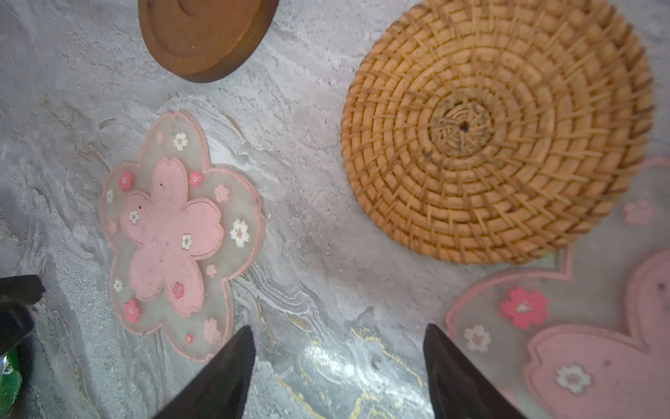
How far off is the spot at pixel (328, 171) from whoever took this picture, in metres? Leave out the unit.
0.123
Which is nearer to the camera, would you say: the spot at pixel (153, 246) or the spot at pixel (64, 14)?
spot at pixel (153, 246)
Given the spot at pixel (255, 73) and the spot at pixel (151, 176), return the one closer to the camera.
spot at pixel (255, 73)
In this picture, how far from the camera is the spot at pixel (415, 309), in metres? Leave out the unit.
0.108
Need depth of the spot at pixel (110, 245) from the camera. Answer in metres. Leave out the unit.
0.190
The spot at pixel (151, 176) to the spot at pixel (153, 246), how far, in metres? Leave out the unit.
0.047
